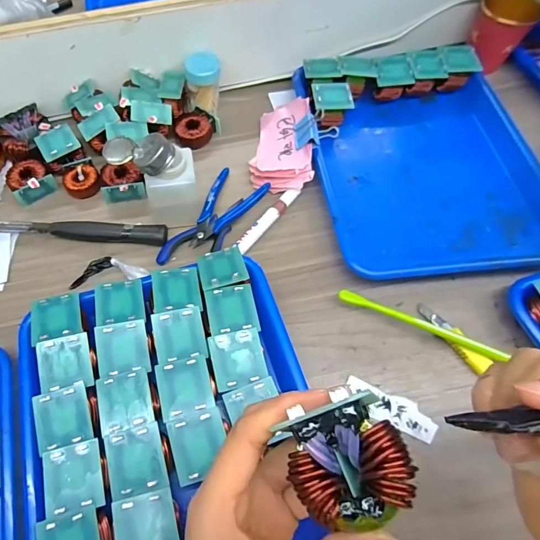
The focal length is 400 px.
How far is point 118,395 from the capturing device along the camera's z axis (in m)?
0.33

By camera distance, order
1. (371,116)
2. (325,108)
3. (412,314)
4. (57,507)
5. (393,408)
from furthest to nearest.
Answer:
(371,116) → (325,108) → (412,314) → (393,408) → (57,507)

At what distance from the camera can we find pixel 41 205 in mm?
462

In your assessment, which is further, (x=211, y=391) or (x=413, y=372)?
(x=413, y=372)

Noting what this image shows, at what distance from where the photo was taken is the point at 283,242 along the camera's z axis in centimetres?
46.2

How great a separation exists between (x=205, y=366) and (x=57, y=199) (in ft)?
1.00

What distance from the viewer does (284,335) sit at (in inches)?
15.26

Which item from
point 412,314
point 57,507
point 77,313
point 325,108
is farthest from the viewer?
point 325,108

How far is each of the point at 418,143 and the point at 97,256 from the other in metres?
0.44

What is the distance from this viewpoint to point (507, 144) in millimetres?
545

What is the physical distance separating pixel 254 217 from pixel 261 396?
205mm

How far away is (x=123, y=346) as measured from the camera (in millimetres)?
342

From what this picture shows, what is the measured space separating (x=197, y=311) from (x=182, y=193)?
126 mm

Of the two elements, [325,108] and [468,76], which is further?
[468,76]

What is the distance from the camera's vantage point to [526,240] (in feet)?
1.64

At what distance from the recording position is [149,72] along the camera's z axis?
49.5cm

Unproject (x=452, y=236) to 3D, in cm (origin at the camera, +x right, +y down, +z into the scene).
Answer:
(19.7, -4.0, 49.1)

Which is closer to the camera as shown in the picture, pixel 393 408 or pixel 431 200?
pixel 393 408

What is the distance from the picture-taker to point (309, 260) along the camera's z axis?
0.46 m

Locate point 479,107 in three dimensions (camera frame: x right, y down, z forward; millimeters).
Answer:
(270, -219, 576)

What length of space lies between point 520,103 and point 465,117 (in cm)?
10.8

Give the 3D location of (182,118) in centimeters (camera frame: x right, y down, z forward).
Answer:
(-11.8, -20.1, 50.2)

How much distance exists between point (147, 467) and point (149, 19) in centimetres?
47.9
